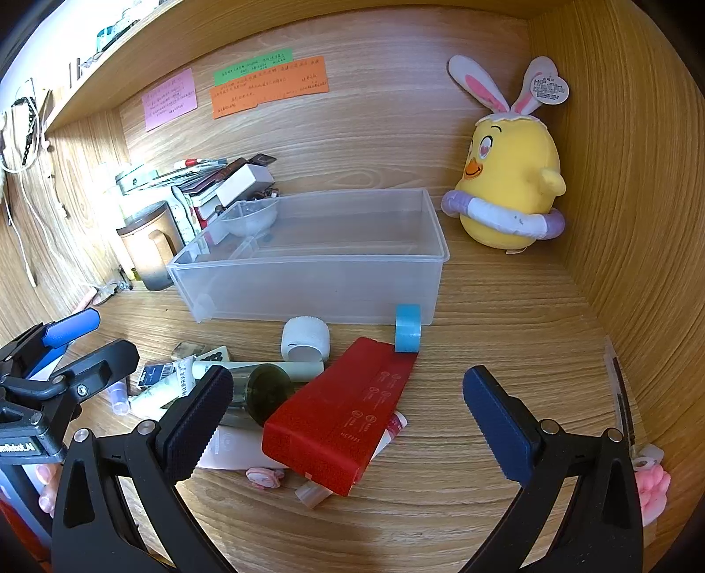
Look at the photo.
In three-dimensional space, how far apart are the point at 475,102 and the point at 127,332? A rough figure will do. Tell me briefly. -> Just about 587 mm.
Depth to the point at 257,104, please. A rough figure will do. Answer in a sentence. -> It's roughly 346 mm from the lens.
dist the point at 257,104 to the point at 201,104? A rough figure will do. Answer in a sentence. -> They're about 118 mm apart.
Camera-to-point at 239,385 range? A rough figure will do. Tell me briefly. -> Estimated at 140 mm.
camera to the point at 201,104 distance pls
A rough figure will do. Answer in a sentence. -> The depth is 345 mm.
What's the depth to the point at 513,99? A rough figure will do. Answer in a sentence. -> It's roughly 272 mm from the lens.
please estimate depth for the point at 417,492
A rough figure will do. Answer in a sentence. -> The point at 417,492 sits about 127 mm away.
